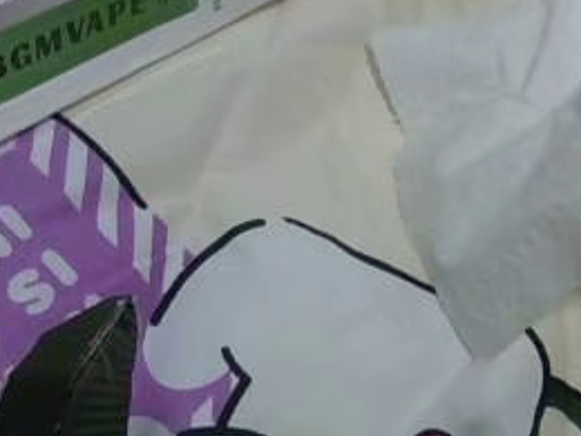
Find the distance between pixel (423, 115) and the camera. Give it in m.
0.231 m
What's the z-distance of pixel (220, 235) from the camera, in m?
0.202 m
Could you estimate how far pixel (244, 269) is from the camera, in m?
0.199 m
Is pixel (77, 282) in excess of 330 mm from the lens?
Nope
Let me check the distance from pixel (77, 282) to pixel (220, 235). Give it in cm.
3.3 cm
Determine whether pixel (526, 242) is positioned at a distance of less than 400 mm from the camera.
Yep
